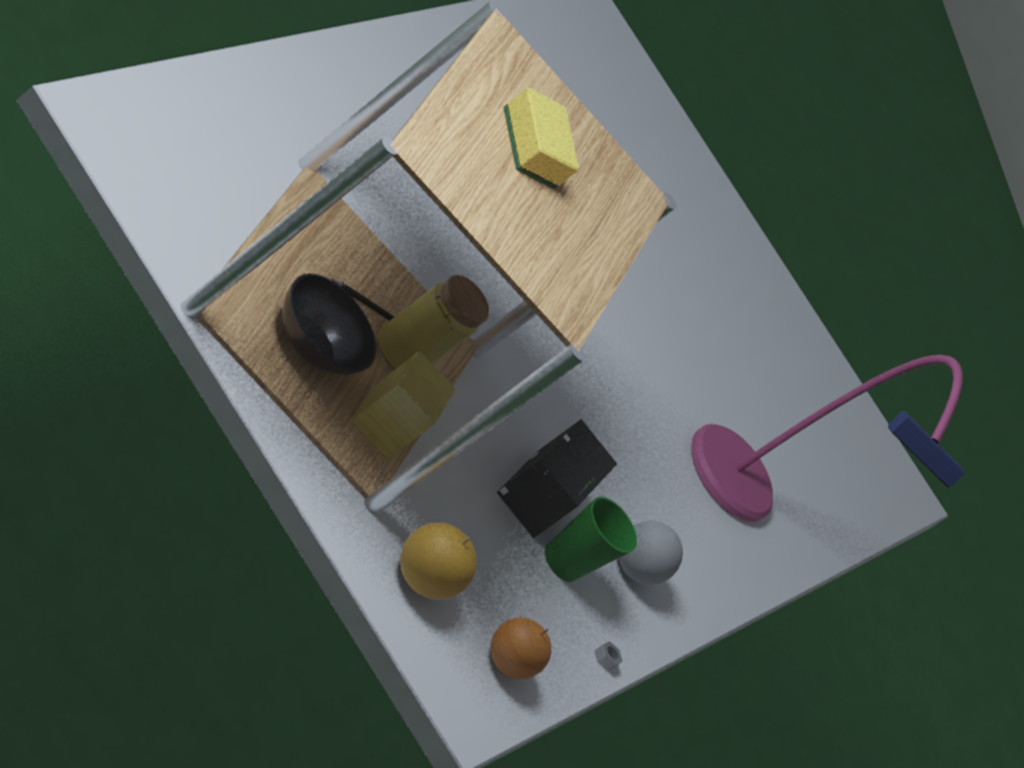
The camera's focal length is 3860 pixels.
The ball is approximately 5cm in width.
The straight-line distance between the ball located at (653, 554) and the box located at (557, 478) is 16cm.
